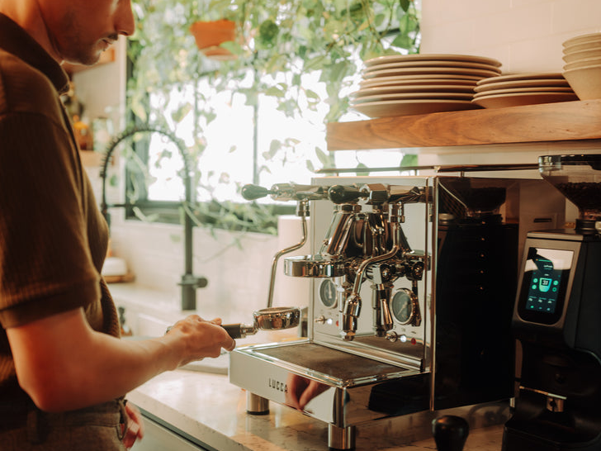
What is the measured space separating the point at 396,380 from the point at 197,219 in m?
1.85

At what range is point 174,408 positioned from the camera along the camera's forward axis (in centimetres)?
145

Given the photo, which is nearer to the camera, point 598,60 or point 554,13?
point 598,60

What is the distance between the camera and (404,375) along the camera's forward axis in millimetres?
1236

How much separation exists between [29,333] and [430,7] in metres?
1.44

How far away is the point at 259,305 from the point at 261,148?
0.61 m

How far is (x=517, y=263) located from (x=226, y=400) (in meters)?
0.65

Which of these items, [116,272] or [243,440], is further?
[116,272]

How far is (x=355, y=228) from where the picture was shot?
129cm

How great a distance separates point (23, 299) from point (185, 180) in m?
2.07

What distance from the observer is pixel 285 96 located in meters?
2.25

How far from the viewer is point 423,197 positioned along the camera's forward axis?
4.13ft

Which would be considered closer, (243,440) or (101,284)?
(101,284)

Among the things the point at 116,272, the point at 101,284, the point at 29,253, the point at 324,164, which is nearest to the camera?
the point at 29,253

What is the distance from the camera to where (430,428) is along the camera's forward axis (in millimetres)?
1304

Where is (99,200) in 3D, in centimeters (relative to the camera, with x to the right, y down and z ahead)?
(-107, -13, 388)

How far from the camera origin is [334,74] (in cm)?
207

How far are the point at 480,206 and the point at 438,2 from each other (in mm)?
757

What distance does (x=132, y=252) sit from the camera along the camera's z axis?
3.58 m

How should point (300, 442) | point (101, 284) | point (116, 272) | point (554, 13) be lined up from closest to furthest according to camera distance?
1. point (101, 284)
2. point (300, 442)
3. point (554, 13)
4. point (116, 272)

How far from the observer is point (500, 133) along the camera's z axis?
1.29 metres

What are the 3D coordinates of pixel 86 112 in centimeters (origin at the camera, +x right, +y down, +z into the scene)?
(-116, -61, 393)

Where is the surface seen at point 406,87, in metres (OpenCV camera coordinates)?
(0.21, -0.28, 1.47)
